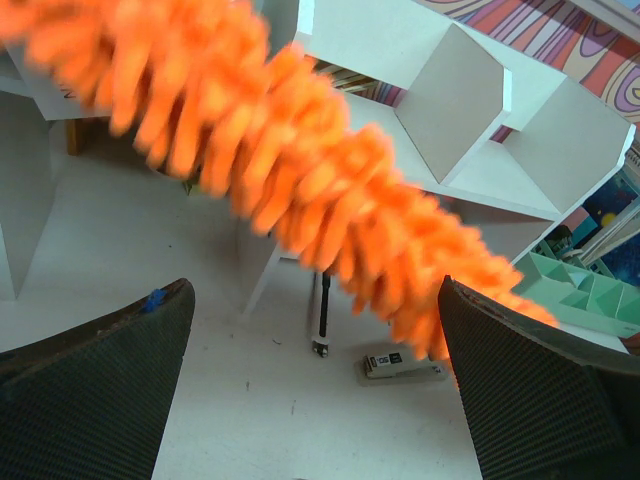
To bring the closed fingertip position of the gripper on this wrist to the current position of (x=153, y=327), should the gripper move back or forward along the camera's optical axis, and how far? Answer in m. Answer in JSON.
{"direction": "back", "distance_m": 0.037}

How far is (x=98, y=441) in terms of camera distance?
0.085 m

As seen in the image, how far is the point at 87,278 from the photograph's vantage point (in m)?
0.441

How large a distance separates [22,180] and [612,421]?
451mm

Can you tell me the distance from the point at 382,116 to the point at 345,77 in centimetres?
6.0

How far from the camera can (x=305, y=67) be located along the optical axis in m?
0.145

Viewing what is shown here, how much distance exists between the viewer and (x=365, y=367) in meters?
0.485

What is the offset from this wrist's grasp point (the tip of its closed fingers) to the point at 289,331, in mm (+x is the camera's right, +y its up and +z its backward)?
(-37, -99, -351)

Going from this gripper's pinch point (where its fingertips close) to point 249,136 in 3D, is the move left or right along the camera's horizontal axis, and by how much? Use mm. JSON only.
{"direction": "left", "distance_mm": 22}

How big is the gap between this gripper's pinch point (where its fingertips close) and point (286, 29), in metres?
0.196

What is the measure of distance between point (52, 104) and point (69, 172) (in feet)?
1.154

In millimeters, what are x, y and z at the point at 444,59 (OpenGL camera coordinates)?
(129, 188, -406)

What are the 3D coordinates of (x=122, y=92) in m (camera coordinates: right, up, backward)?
(-0.061, 0.045, -0.120)

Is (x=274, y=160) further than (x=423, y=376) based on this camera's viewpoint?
No

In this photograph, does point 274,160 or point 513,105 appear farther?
point 513,105

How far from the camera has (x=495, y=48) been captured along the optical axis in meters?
0.432

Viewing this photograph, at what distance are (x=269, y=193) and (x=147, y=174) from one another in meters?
0.522

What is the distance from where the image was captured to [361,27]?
39.0cm

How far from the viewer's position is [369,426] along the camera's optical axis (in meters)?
0.453

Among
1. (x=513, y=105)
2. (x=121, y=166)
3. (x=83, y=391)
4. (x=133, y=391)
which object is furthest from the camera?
(x=121, y=166)

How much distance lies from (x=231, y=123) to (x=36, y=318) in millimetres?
387

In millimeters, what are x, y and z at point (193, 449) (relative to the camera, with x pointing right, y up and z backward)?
(-119, -197, -366)

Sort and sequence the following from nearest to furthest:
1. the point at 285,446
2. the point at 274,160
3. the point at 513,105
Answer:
the point at 274,160
the point at 285,446
the point at 513,105

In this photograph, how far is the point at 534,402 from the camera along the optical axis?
8.2cm

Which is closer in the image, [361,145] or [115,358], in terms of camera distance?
[115,358]

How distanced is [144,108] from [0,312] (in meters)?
0.377

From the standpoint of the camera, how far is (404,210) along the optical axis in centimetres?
15.1
